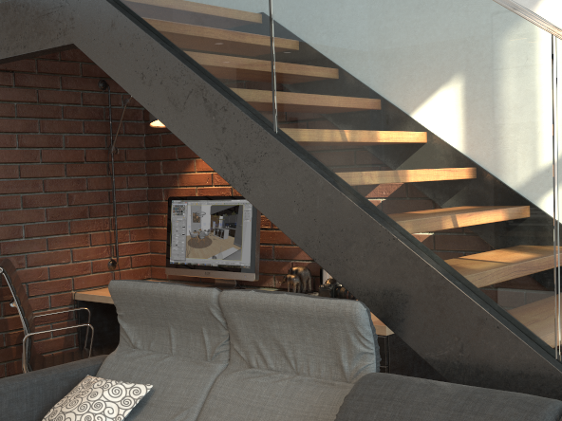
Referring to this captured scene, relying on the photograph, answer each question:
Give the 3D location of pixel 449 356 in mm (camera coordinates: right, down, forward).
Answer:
(524, 456, 2604)

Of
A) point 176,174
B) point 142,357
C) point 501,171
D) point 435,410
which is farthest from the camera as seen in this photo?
point 176,174

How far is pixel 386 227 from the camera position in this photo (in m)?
2.75

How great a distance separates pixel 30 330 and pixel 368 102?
7.38ft

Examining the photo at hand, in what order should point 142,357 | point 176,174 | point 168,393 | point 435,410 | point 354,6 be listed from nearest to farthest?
1. point 435,410
2. point 354,6
3. point 168,393
4. point 142,357
5. point 176,174

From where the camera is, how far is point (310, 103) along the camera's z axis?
9.71 ft

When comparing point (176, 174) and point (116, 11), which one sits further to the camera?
point (176, 174)

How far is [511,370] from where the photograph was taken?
2.47 metres

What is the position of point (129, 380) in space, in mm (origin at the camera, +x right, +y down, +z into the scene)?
(-593, 668, 3279)

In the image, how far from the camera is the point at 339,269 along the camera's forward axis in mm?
2865

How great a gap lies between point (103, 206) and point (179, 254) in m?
0.58

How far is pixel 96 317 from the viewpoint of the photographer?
16.4 ft

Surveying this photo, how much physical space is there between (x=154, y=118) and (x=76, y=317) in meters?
1.28

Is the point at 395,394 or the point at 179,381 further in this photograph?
the point at 179,381

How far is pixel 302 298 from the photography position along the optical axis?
2793mm

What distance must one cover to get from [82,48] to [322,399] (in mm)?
1946

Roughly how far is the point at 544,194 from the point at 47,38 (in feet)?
8.04

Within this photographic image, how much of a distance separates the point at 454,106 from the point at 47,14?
6.96 feet

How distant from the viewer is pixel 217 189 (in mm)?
4923

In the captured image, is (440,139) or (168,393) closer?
(440,139)

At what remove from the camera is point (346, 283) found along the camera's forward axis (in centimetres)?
285

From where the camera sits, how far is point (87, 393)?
313 cm

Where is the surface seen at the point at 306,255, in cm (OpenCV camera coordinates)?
(13, 24, 451)
